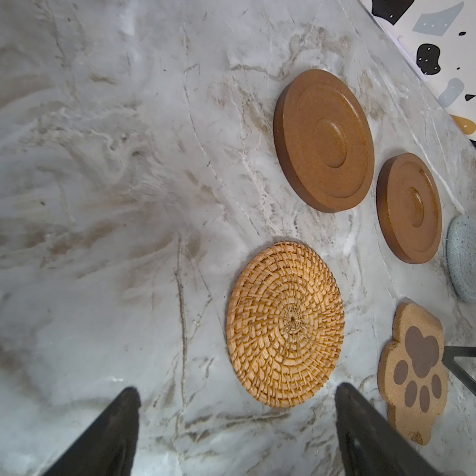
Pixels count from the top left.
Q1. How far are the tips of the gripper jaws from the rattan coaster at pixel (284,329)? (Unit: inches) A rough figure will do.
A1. 4 in

